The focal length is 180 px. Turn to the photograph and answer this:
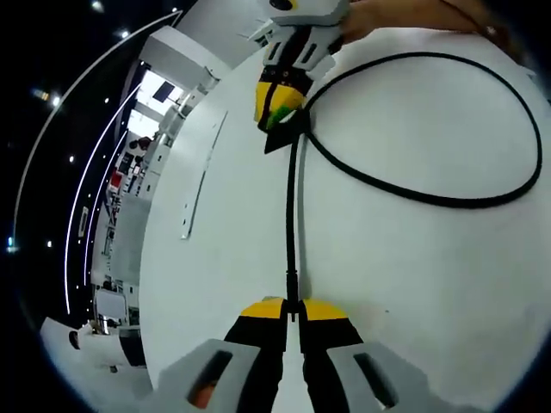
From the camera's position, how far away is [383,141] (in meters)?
0.12

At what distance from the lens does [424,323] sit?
2.72 inches

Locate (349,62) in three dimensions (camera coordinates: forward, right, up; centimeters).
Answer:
(17.2, 8.1, 20.0)

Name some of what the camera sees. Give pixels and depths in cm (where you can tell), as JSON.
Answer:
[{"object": "thin black charging cable", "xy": [290, 215]}, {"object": "white desk", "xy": [215, 258], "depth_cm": 20.5}]

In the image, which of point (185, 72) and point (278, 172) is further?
point (185, 72)

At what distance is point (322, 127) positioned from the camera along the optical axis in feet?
0.54

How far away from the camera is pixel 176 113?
1.93 meters

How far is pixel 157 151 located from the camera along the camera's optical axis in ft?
6.31

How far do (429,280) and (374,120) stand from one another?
0.427 feet

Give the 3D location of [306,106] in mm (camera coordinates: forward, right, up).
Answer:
(181, 20, 119)

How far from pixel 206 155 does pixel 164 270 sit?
0.914 feet

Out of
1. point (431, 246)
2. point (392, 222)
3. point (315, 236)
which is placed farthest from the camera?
point (315, 236)

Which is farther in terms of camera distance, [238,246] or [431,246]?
[238,246]

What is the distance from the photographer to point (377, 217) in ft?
0.36

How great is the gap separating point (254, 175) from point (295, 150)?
0.204ft

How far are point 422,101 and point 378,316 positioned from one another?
17.2 centimetres

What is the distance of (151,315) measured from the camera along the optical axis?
0.36 meters

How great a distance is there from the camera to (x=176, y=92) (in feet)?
12.48
